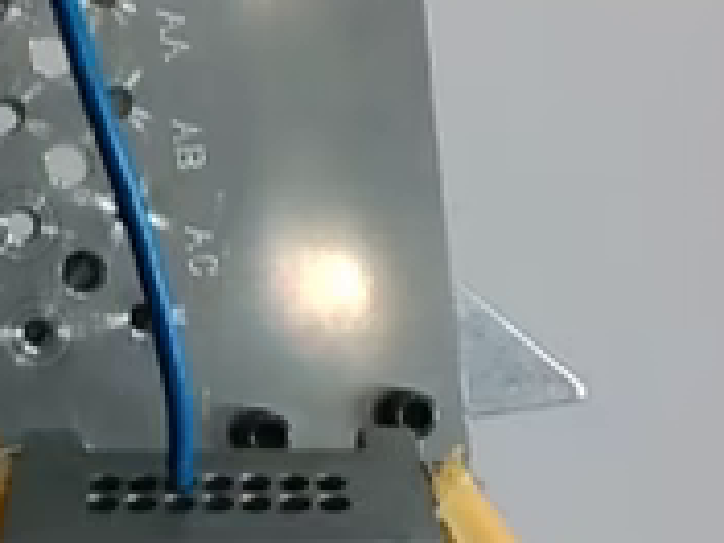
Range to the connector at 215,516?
Estimated at 11.3 cm.
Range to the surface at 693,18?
Estimated at 29.7 cm.
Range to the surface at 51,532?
Estimated at 10.9 cm.
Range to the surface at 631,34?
Estimated at 29.1 cm.
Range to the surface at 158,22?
Estimated at 22.7 cm.
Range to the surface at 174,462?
Estimated at 11.9 cm.
